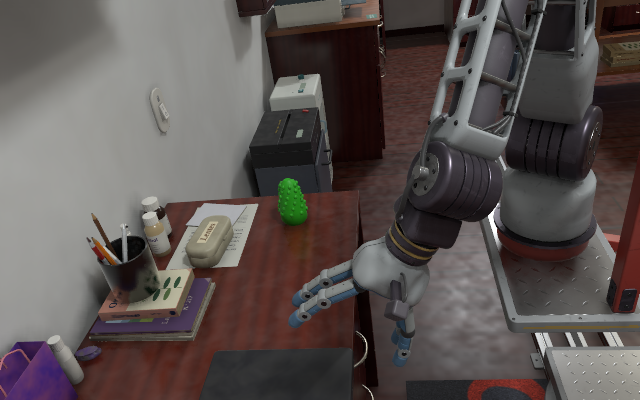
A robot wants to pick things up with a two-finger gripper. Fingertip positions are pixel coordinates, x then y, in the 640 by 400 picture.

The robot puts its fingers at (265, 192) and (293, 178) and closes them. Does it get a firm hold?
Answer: No

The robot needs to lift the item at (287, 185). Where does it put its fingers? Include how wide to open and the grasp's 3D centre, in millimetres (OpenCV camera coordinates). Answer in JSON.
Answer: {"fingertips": [[272, 190], [306, 192]], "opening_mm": 85, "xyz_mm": [-71, -19, 1177]}

